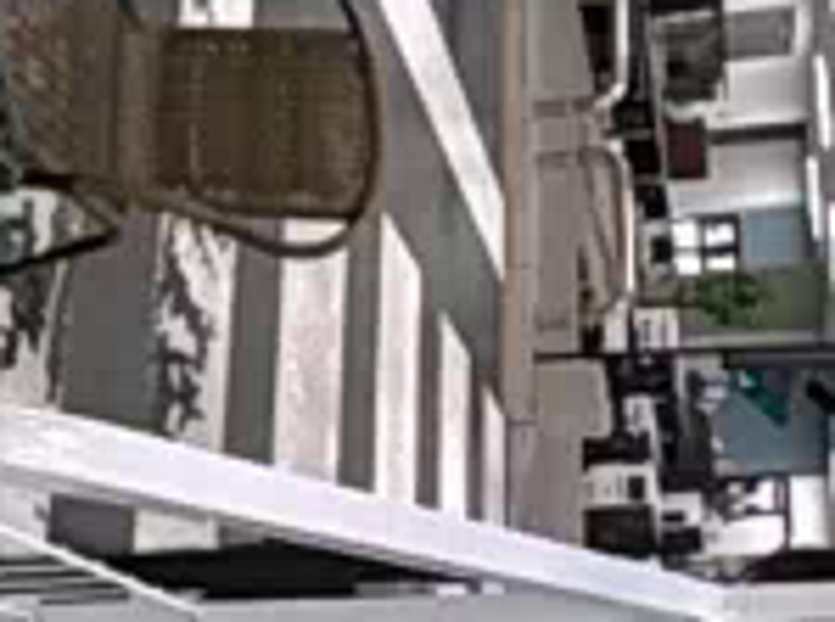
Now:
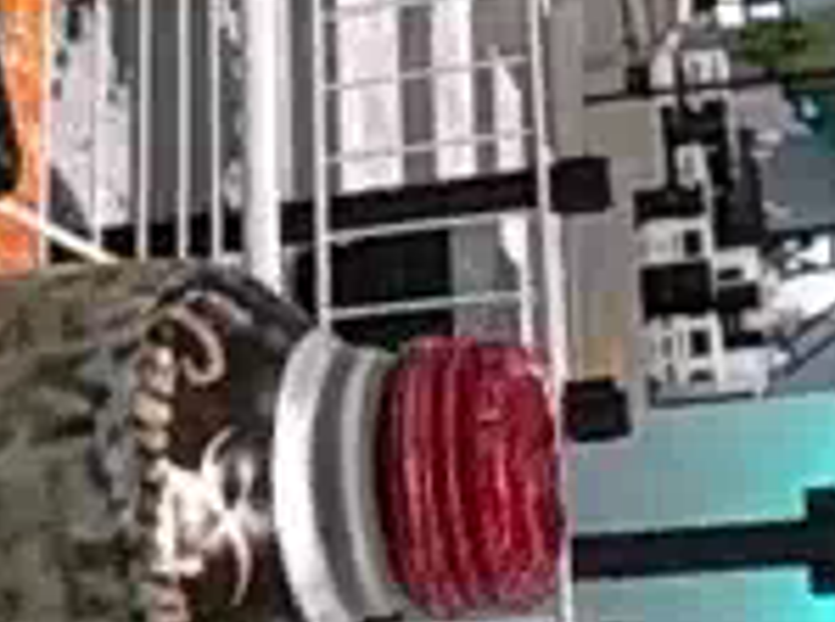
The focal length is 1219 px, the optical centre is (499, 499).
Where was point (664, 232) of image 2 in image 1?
[609, 476]
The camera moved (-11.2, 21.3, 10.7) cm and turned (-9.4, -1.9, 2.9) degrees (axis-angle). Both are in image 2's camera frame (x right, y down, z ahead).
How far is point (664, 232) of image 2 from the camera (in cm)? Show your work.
Match in image 1: (609, 476)
Lens distortion: small
With the camera's turn undone = (609, 476) rotated by (9.4, 1.9, -2.9) degrees = (646, 266)
Shift in y = 266 - 232 = 34 px
Pixels from centre = 266 - 499 = -233 px
Depth = (focal length * move down - pixels from centre * move ahead) / shift = (1219 * 21.3 - (-233) * 10.7) / 34 = (25964.7 - (-2493.1)) / 34 = 28457.8 / 34 = 837.0 cm
